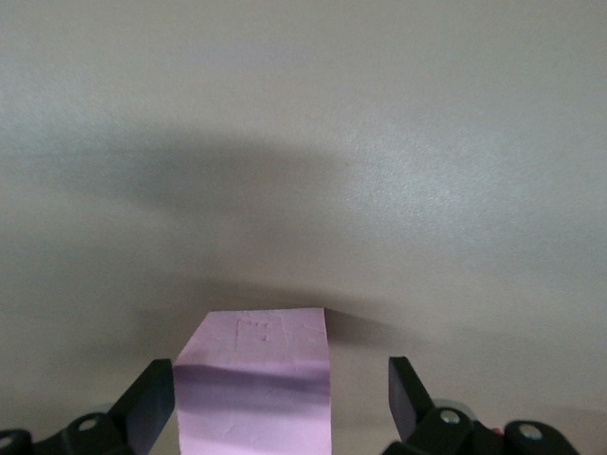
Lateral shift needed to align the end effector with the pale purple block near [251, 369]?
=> left by 0.010 m
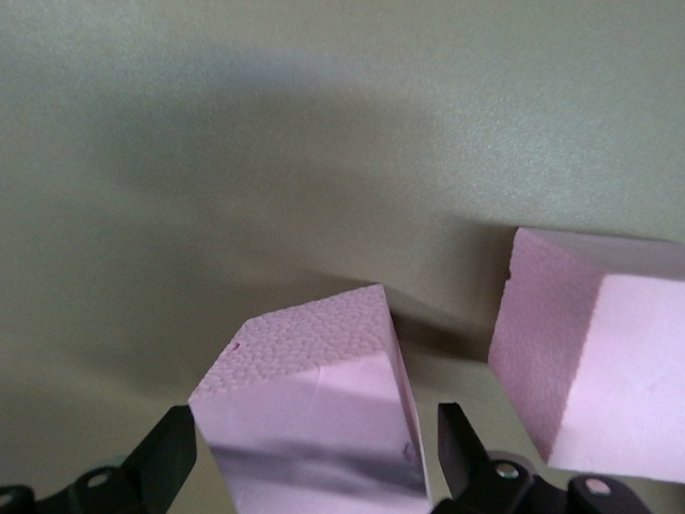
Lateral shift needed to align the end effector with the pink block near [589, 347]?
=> right by 0.073 m
